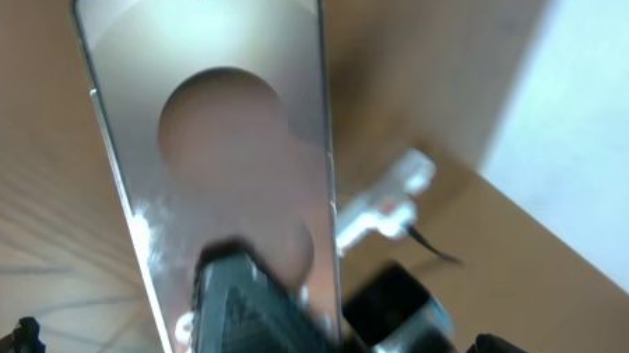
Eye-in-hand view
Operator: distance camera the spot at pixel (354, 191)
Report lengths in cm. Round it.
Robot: 56 cm.
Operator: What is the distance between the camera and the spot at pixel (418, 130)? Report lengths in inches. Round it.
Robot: 22 in.
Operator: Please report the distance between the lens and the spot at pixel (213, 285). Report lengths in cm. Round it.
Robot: 16 cm.
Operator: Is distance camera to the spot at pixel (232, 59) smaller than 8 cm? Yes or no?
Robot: No.
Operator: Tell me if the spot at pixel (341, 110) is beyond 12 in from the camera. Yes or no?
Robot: Yes.
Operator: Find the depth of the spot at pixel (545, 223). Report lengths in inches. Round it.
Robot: 37 in.
